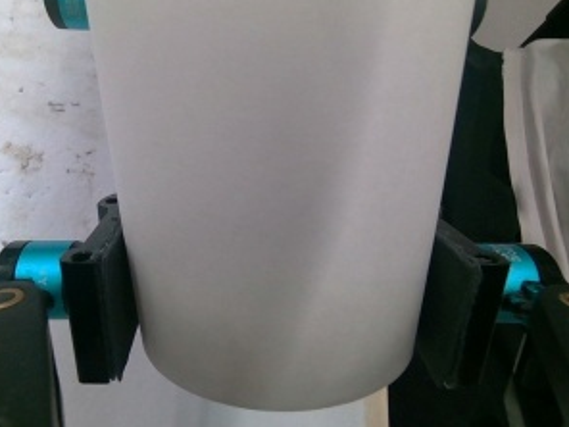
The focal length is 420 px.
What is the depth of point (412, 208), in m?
0.07
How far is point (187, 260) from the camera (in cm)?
7.0
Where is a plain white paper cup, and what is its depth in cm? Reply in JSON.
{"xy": [272, 187], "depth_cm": 6.2}
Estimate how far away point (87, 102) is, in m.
0.22
